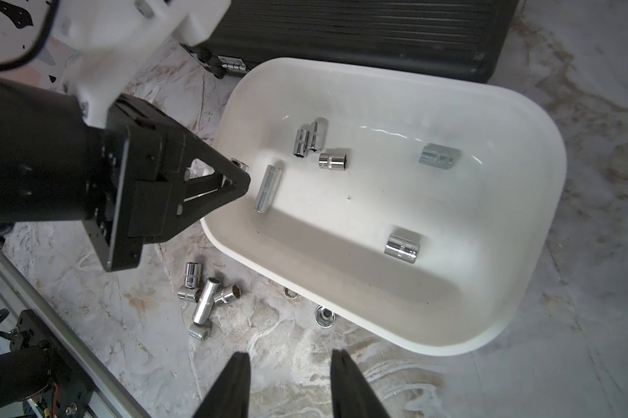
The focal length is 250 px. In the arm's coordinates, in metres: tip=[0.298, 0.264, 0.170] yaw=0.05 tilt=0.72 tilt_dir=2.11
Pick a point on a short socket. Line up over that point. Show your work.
Short socket: pixel (230, 293)
Spot straight below the gripper: (339, 319)
Gap right in the image ≈ -0.127 m
Gap up in the image ≈ 0.004 m
Image right, in the arm's axes = (cos(yaw), sin(yaw)) = (cos(0.05), sin(0.05)) = (0.999, 0.050)
Image up, in the arm's axes = (-sin(yaw), cos(yaw)) = (-0.050, 0.999)
Move = gap right · image right + gap up · image up = -0.127 · (0.999, 0.050) + 0.004 · (-0.050, 0.999) = (-0.127, -0.002) m
Target = tip + move = (0.298, 0.264) + (-0.127, -0.002) = (0.171, 0.262) m
Length of the move = √((-0.127)² + (-0.002)²) = 0.127 m
Lined up already (within 0.02 m)? 0.127 ≥ 0.02, so no
